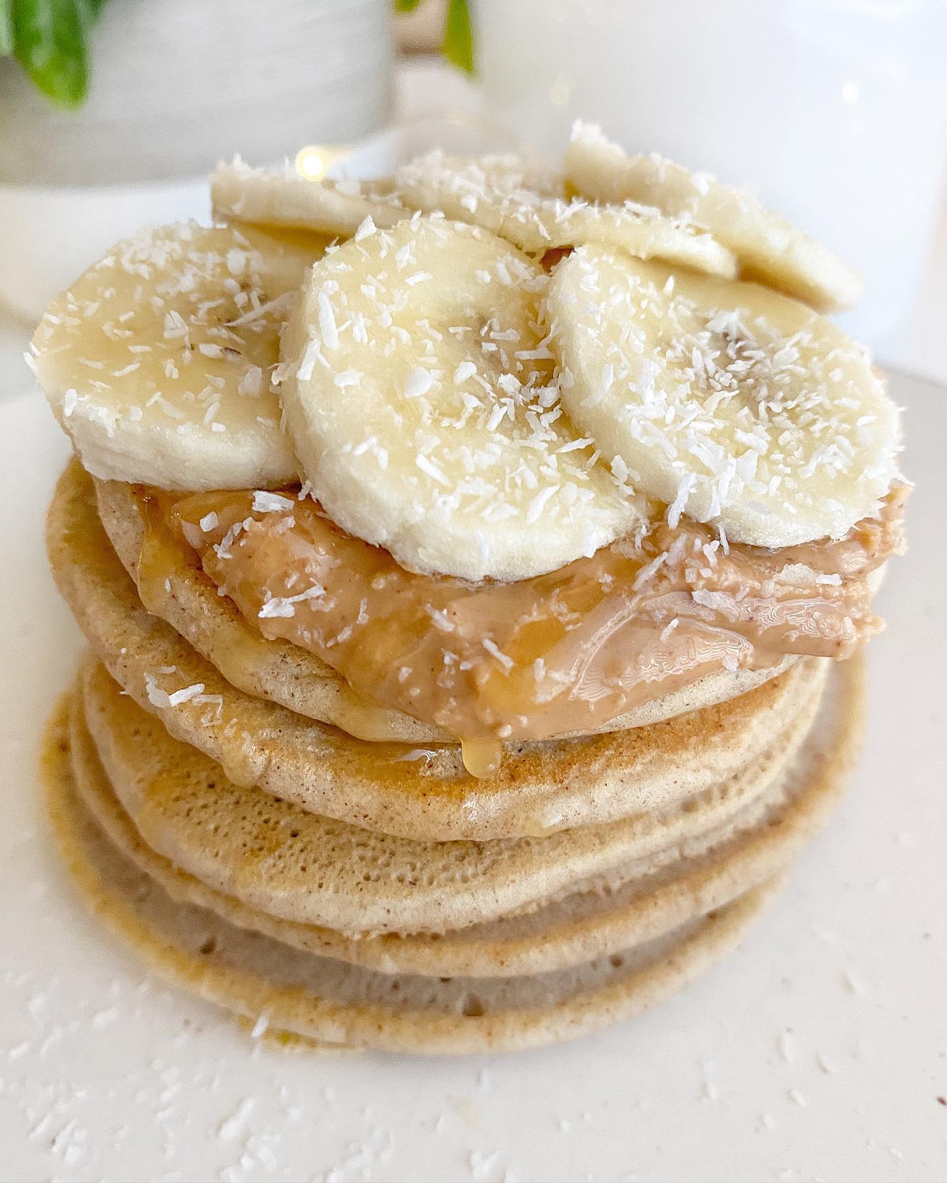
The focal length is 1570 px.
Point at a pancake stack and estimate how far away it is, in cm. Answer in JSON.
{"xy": [392, 804], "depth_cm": 15.4}
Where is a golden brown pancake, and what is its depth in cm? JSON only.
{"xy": [485, 940], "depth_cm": 16.6}
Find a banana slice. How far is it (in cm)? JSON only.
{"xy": [440, 406], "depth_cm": 14.7}
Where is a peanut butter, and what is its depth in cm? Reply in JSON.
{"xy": [532, 624], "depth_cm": 14.3}
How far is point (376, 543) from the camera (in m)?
0.145
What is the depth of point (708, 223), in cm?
16.4
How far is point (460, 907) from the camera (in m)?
0.158
